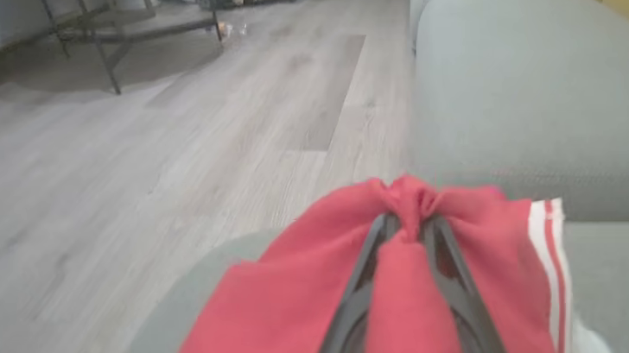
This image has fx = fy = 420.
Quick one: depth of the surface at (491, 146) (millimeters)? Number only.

523

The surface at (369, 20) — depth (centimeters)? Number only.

248.6

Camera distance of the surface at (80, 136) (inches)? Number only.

59.5

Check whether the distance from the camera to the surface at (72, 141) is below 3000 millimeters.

Yes.

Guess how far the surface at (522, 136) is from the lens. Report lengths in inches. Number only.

20.5

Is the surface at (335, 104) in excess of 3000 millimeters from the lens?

No.

